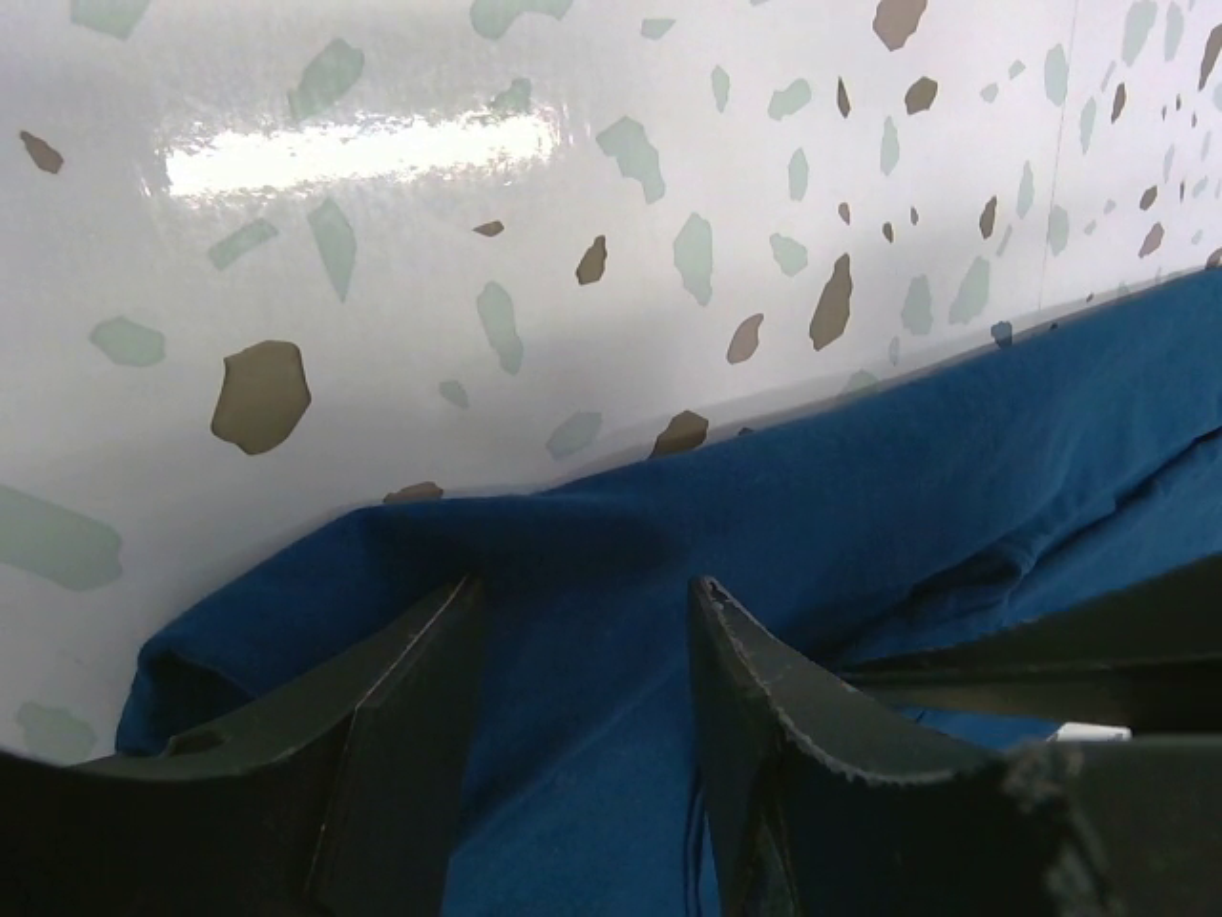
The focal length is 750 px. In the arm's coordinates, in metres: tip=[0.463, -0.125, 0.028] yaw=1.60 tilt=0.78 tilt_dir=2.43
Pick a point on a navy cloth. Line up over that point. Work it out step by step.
Navy cloth: pixel (573, 763)
Going straight down, the gripper lands at: (564, 575)
Error right in the image ≈ 0.005 m
Error up in the image ≈ -0.051 m
Image right, in the arm's axes = (cos(yaw), sin(yaw)) = (cos(1.60), sin(1.60)) = (-0.029, 1.000)
Image up, in the arm's axes = (-sin(yaw), cos(yaw)) = (-1.000, -0.029)
Move = error right · image right + error up · image up = 0.005 · (-0.029, 1.000) + (-0.051) · (-1.000, -0.029) = (0.051, 0.006) m
New position = tip + move = (0.463, -0.125) + (0.051, 0.006) = (0.514, -0.119) m
Length of the move = √(0.051² + 0.006²) = 0.051 m
Already lined up (within 0.02 m)? 0.051 ≥ 0.02, so no
